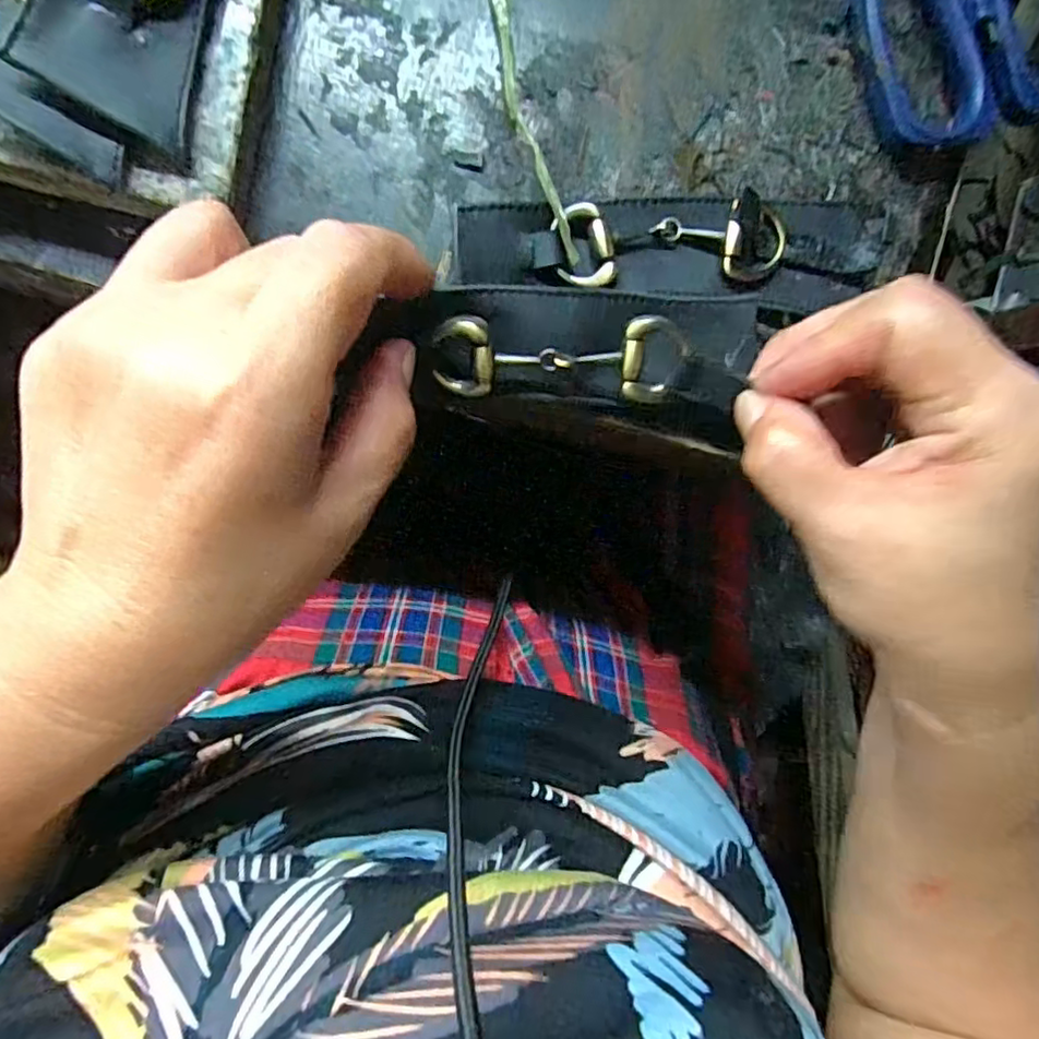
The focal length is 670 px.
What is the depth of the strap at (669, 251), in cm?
21.3
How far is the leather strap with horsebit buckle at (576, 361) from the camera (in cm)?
20.4
